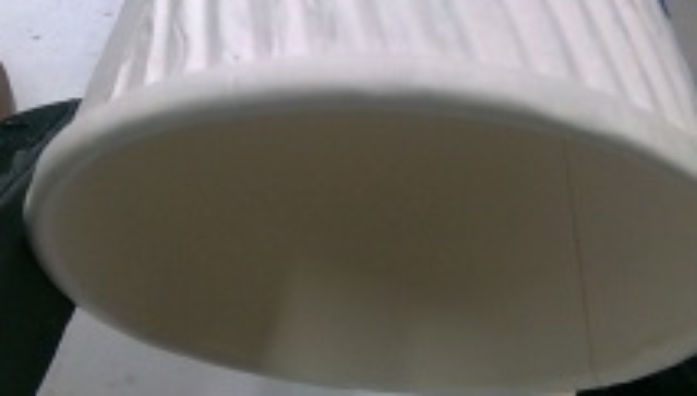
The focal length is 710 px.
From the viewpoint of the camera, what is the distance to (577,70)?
59 mm

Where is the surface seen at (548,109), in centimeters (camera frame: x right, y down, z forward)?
(1.5, -0.7, 5.6)

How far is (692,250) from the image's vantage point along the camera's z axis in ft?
0.249

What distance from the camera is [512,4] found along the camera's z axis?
2.42 inches

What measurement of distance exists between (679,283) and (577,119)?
0.109ft

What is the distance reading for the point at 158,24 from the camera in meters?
0.064

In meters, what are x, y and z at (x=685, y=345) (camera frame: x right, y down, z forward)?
(0.037, 0.016, 0.084)

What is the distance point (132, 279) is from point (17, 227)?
16 mm

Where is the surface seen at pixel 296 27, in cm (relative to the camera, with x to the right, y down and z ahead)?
(-0.4, -1.4, 5.8)

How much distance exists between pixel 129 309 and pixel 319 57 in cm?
5.0

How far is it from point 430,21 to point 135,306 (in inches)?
2.15

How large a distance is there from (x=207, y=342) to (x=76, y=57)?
221mm

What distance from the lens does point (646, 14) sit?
0.228 feet

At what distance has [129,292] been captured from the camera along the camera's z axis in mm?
88

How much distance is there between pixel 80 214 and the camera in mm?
74

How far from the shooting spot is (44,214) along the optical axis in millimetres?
72

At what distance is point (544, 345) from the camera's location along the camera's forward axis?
0.304 ft
